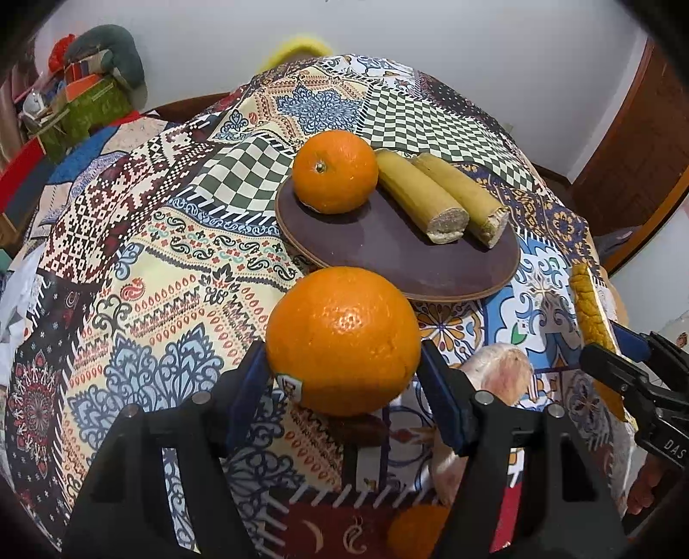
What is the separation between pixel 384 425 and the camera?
112 mm

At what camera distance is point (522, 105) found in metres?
1.091

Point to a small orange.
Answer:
(417, 533)

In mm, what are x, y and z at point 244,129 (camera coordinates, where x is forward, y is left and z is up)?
(264, 120, 177)

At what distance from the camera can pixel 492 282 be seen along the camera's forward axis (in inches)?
5.92

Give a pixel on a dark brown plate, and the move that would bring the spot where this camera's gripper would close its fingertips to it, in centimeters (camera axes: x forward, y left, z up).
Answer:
[388, 253], offset (4.7, -2.9, 5.1)

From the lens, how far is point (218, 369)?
0.385 ft

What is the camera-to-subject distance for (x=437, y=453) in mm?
104

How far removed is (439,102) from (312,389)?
508mm

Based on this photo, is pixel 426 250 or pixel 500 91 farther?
pixel 500 91

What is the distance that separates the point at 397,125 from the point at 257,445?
377mm

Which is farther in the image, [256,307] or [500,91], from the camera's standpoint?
[500,91]

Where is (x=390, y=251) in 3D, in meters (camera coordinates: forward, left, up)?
(0.180, -0.031, 0.018)

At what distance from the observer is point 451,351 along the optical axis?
0.481 feet

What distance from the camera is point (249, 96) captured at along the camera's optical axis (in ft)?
0.859

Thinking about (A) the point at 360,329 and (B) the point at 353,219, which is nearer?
(A) the point at 360,329

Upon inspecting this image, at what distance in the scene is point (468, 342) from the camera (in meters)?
0.150

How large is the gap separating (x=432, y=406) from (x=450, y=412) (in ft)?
0.053

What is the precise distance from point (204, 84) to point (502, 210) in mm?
1487
